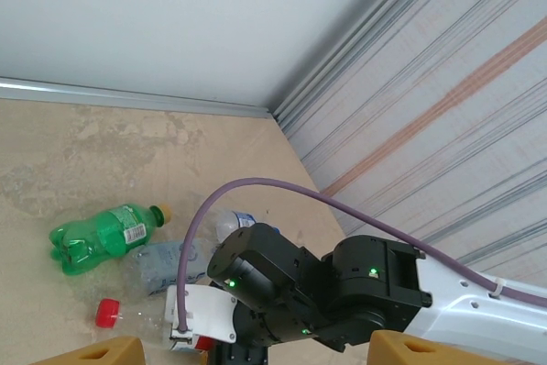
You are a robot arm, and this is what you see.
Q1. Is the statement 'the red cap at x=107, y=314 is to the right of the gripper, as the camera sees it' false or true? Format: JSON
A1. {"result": "false"}

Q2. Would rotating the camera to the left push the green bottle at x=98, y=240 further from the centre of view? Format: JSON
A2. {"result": "no"}

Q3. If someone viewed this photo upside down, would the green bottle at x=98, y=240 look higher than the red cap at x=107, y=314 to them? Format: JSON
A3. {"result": "no"}

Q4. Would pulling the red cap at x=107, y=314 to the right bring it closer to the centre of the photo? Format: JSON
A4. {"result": "yes"}

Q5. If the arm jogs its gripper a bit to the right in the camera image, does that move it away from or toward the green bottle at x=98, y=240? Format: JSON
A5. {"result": "away from"}

